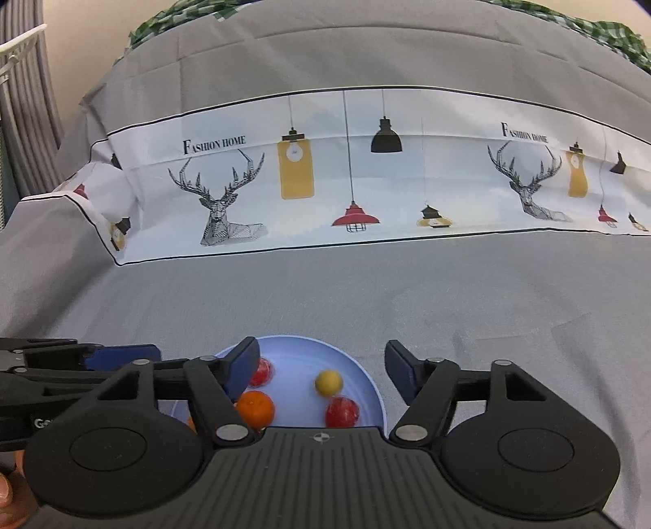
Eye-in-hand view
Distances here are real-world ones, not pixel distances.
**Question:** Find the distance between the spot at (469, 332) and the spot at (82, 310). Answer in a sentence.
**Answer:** The distance of the spot at (469, 332) from the spot at (82, 310) is about 57.2 cm.

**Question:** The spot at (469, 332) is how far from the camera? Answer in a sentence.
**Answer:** The range from the camera to the spot at (469, 332) is 31.9 cm.

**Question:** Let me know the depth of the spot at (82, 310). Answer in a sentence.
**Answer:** The estimated depth of the spot at (82, 310) from the camera is 39.1 cm.

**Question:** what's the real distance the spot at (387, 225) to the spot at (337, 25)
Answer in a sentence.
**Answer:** The Euclidean distance from the spot at (387, 225) to the spot at (337, 25) measures 38.4 cm.

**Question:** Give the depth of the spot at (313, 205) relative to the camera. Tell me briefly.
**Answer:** The spot at (313, 205) is at a depth of 54.2 cm.

